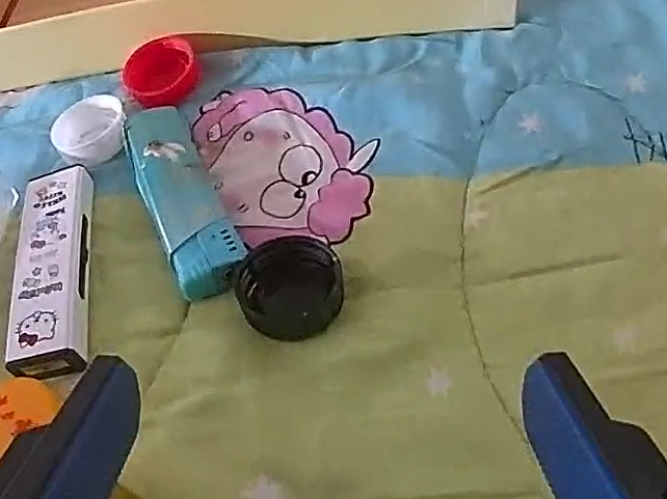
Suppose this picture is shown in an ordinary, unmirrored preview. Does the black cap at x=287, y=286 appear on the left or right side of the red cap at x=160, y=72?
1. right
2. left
1.

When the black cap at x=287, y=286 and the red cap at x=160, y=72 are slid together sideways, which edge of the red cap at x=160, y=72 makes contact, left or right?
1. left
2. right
2.

